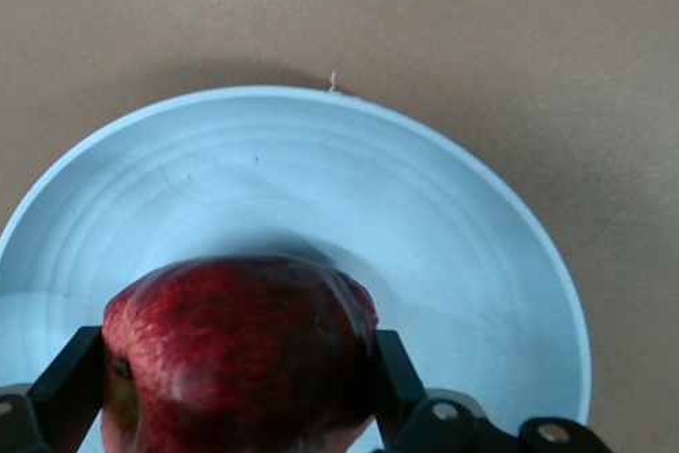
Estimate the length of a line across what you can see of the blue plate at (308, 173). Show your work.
Physical span ≈ 17.4 cm
Edges: (5, 227), (568, 273)
Span in pixels = √((568 - 5)² + (273 - 227)²) = 565 px
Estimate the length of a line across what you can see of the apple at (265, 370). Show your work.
Physical span ≈ 6.9 cm
Edges: (105, 370), (366, 370)
Span in pixels = 366 - 105 = 261 px
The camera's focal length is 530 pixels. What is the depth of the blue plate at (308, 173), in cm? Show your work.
Distance from the camera = focal length · physical span / span in pixels = 530 · 17.4 / 565 = 16.3 cm
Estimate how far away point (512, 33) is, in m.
0.162
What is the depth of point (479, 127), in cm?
17.0
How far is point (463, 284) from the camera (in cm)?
17.3
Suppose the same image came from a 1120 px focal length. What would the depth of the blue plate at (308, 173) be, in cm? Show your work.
Distance from the camera = focal length · physical span / span in pixels = 1120 · 17.4 / 565 = 34.5 cm
